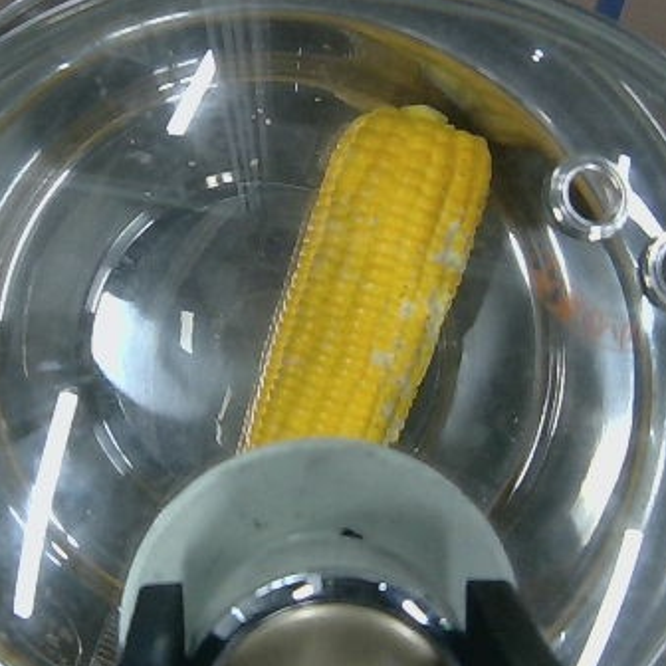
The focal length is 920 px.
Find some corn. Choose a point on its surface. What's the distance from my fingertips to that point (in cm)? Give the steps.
Where the fingertips would meet: at (323, 633), depth ≈ 16.0 cm
Corn: at (385, 242), depth ≈ 26.9 cm
Ahead = object depth − fingertip depth = 26.9 − 16.0 = 10.9 cm
Right of the fingertips ≈ 2.6 cm
Down from the fingertips ≈ -7.5 cm
Total distance = √(ahead² + right² + down²) = √(10.9² + 2.6² + (-7.5)²) = 13.5 cm
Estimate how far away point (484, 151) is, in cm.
27.5
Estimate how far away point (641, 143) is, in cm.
19.9
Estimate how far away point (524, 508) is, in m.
0.281
